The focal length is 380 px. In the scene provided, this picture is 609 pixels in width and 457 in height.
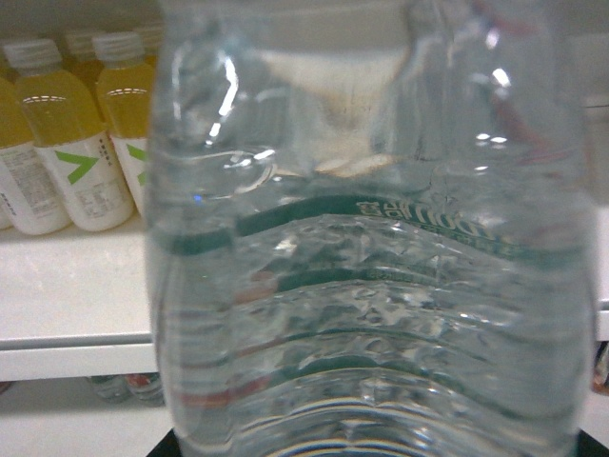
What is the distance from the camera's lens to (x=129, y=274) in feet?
1.169

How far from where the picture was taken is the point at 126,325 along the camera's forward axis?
30.6 cm

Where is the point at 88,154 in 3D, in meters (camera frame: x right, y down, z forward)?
(-0.231, -0.086, 0.390)

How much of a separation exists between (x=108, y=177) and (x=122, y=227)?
57 mm

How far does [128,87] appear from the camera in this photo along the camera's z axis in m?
0.357

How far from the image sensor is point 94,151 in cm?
39.2

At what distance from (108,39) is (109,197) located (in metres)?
0.160

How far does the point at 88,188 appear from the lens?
0.403 meters

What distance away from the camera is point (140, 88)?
357 mm

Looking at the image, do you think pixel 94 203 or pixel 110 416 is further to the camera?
pixel 110 416

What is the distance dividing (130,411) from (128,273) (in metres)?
0.310

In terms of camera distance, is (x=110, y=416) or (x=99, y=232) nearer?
(x=99, y=232)

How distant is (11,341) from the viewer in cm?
30.2

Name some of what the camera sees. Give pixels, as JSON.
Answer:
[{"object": "water bottle", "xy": [371, 258]}]

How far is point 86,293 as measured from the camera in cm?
34.2

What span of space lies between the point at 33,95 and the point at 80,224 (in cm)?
13.6

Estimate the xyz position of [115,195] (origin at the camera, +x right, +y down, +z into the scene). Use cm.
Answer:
(-21.6, -4.7, 41.7)
